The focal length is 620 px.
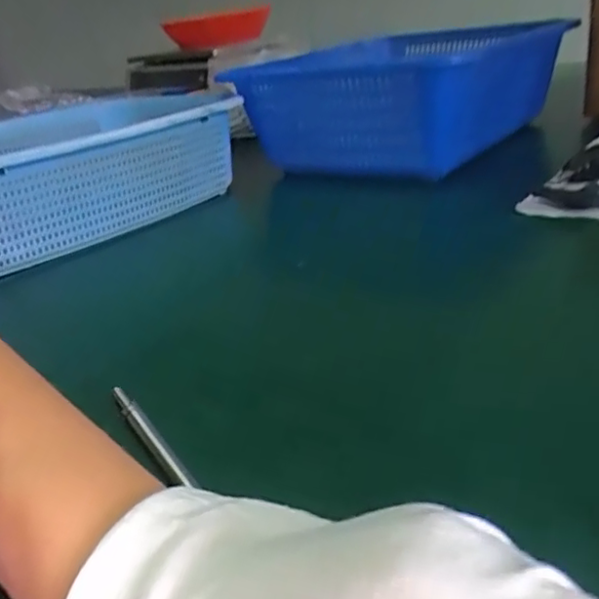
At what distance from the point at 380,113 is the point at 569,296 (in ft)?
0.736

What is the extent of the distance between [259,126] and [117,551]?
52.7 cm

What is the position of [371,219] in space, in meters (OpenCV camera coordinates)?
(0.069, -0.077, 0.599)

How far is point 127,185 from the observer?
522 mm

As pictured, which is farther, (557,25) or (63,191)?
(557,25)

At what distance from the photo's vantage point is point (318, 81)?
540mm

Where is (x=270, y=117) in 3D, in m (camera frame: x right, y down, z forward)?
(-0.027, -0.173, 0.594)

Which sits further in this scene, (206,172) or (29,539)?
(206,172)

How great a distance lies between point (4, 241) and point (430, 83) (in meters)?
0.350

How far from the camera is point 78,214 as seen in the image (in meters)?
0.494

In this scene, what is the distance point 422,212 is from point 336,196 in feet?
0.287

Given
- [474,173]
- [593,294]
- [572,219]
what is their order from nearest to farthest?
[572,219]
[593,294]
[474,173]

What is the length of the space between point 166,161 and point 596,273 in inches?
14.37

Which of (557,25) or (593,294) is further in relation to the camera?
(557,25)

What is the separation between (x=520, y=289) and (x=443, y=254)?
77 millimetres

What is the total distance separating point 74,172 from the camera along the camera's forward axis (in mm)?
474

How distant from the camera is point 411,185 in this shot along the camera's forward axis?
573 millimetres

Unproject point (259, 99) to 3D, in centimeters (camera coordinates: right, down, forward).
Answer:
(-3.7, -18.7, 58.2)

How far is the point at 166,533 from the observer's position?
0.473ft

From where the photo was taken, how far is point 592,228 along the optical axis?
1.430 ft

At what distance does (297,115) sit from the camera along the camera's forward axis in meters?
0.585

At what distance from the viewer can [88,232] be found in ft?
1.662

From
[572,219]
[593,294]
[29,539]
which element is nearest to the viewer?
[29,539]
